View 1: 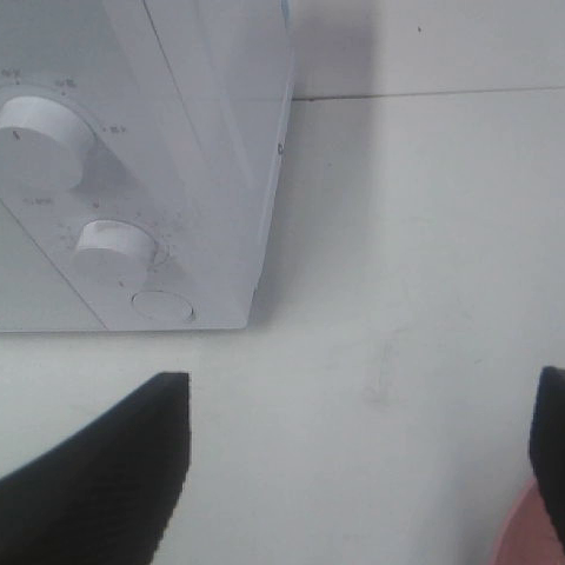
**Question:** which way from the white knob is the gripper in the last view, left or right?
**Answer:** right

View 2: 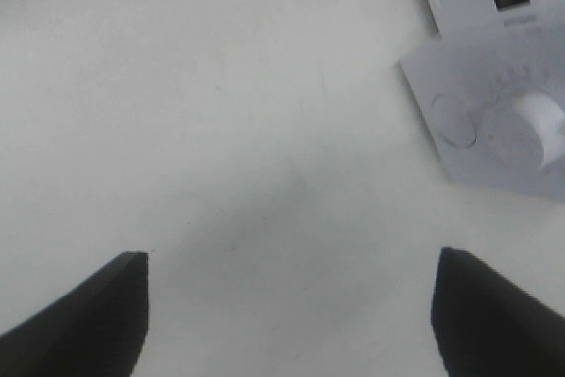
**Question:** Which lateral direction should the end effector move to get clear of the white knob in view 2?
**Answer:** left

